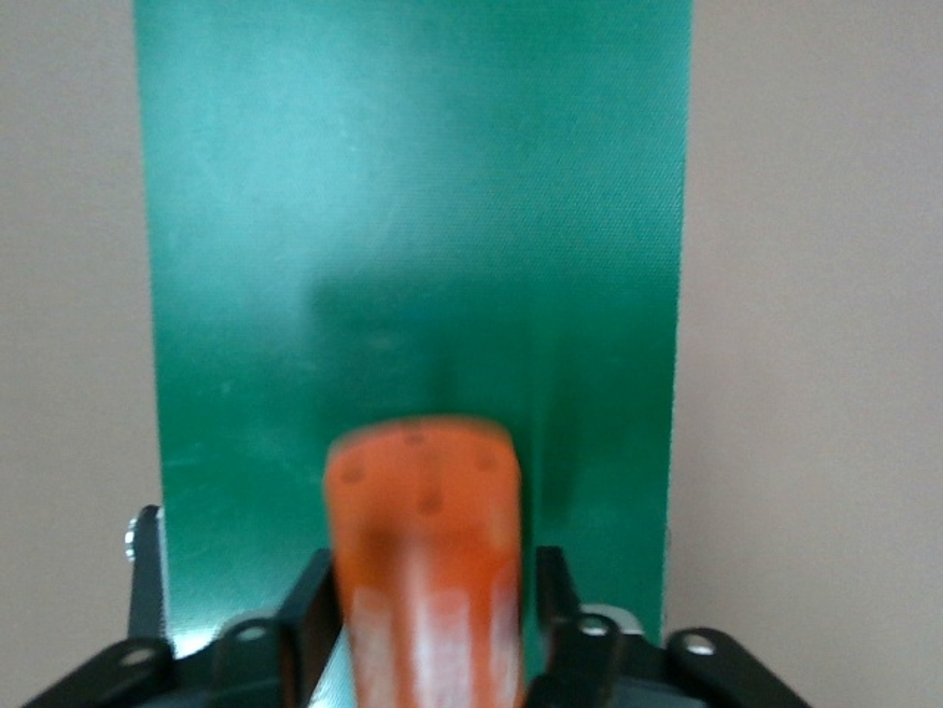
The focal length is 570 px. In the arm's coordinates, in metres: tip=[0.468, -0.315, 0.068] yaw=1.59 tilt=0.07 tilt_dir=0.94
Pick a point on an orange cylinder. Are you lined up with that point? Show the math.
Orange cylinder: at (425, 559)
Spot straight below the gripper: (440, 576)
Offset right in the image ≈ -0.003 m
Offset up in the image ≈ 0.025 m
Image right, in the arm's axes = (cos(yaw), sin(yaw)) = (cos(1.59), sin(1.59)) = (-0.019, 1.000)
Image up, in the arm's axes = (-sin(yaw), cos(yaw)) = (-1.000, -0.019)
Move = offset right × image right + offset up × image up = -0.003 × (-0.019, 1.000) + 0.025 × (-1.000, -0.019) = (-0.025, -0.003) m
New position = tip + move = (0.468, -0.315) + (-0.025, -0.003) = (0.443, -0.318) m
Length of the move = √((-0.025)² + (-0.003)²) = 0.025 m
Lined up (within 0.02 m)? 0.025 ≥ 0.02, so no
